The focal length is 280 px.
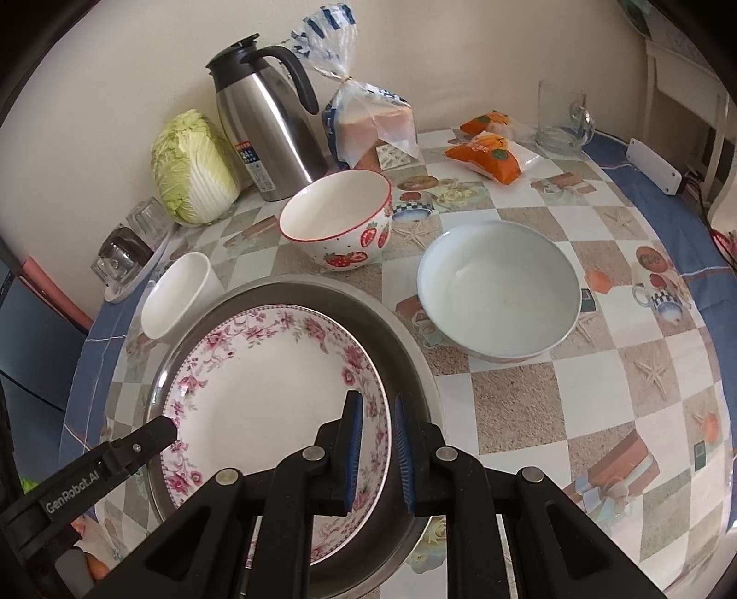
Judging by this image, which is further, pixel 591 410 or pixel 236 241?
pixel 236 241

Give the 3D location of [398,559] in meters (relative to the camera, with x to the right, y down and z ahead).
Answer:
(0.012, 0.113, 0.102)

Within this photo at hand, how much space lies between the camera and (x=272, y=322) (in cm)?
19.9

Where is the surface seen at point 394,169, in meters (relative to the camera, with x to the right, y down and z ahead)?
(0.030, -0.224, 0.363)

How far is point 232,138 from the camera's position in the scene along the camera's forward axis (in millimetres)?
314

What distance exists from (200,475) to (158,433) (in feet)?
0.208

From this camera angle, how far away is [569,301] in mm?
154

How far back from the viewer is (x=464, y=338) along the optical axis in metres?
0.189

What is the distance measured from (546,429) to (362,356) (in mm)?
137

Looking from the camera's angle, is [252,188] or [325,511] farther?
[252,188]

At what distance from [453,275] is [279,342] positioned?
140 mm

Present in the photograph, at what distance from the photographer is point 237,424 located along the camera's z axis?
7.32 inches

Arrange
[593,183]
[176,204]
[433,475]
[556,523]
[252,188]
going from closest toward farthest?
[556,523]
[433,475]
[593,183]
[176,204]
[252,188]

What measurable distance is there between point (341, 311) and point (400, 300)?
0.257ft

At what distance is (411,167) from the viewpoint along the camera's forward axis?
0.357m

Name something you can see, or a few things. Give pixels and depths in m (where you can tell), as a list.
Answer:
- glass mug (560, 120)
- white squarish bowl (178, 295): 0.297 m
- floral-rimmed plate (258, 378): 0.200 m
- strawberry bowl (341, 221): 0.304 m
- pale blue bowl (500, 286): 0.201 m
- wide steel basin (406, 369): 0.150 m

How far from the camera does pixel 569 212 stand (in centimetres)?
25.0

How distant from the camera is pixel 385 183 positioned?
24.5 centimetres
